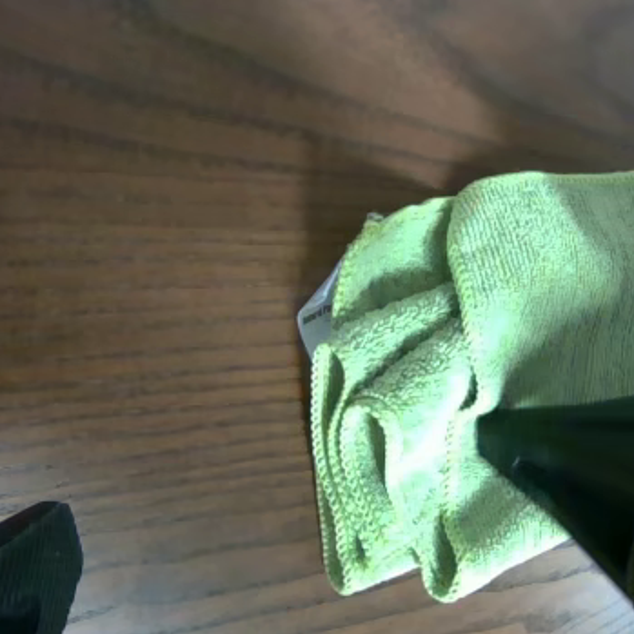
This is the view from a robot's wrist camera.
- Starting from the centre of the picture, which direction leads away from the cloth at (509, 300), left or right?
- Left.
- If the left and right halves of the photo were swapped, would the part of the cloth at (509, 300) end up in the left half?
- Yes.
